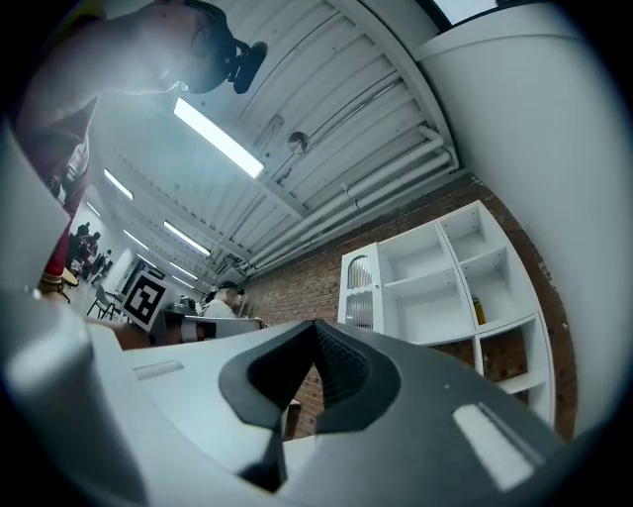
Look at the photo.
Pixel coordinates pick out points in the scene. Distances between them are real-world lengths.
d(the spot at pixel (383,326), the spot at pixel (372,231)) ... 109.5 centimetres.
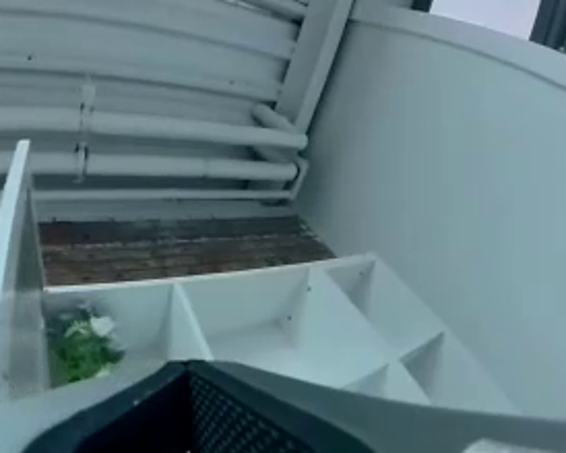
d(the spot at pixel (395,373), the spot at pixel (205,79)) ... 141.2 centimetres.
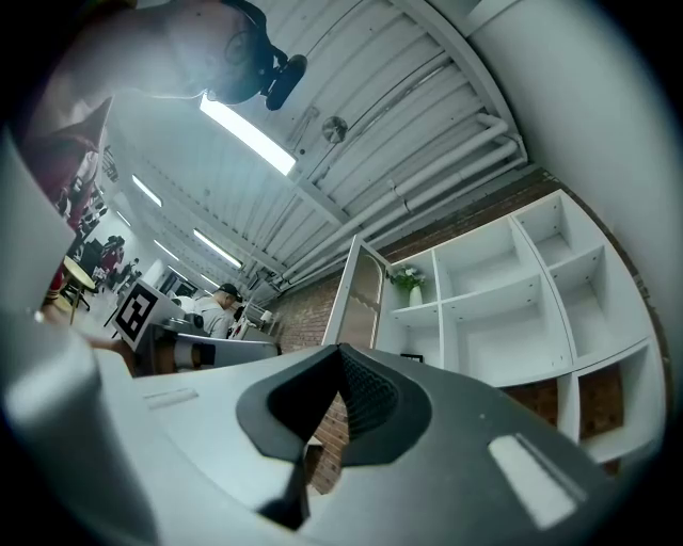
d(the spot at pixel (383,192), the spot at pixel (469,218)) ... 90.8 centimetres.
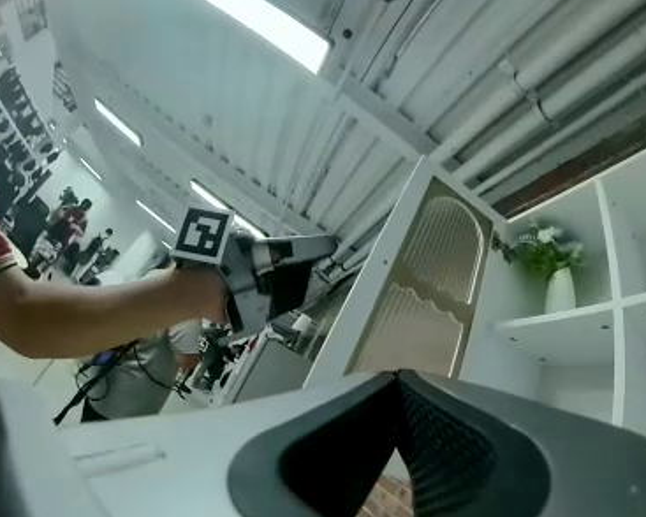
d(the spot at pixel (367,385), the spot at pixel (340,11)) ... 184.1 centimetres.
